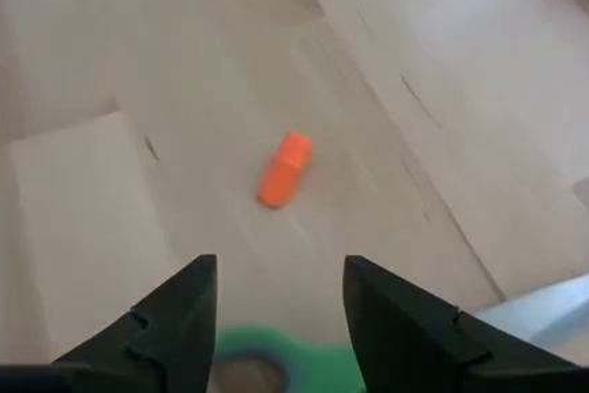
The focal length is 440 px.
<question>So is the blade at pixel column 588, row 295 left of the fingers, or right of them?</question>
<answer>Right.</answer>
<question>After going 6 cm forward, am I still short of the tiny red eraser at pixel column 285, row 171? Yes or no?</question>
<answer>No.</answer>
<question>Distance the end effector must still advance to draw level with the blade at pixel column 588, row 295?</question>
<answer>Roughly 0.016 m.</answer>
